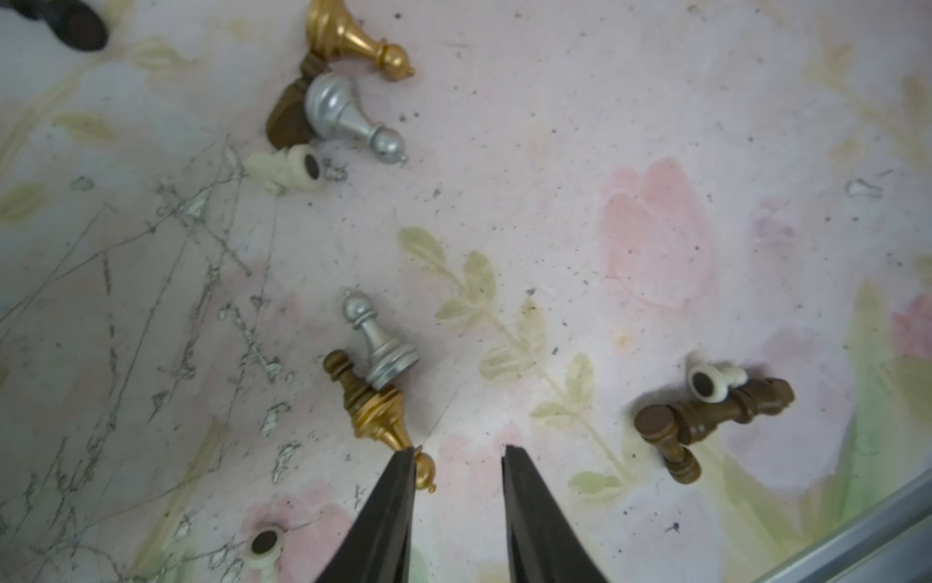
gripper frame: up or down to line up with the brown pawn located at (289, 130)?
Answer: up
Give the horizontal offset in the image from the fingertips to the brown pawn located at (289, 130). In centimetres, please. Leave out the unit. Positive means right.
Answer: -7.0
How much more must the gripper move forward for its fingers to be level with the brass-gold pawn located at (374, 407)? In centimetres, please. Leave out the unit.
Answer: 3.4
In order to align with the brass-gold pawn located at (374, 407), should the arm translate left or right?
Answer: left
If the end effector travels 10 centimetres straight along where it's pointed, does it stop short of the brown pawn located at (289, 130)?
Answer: no
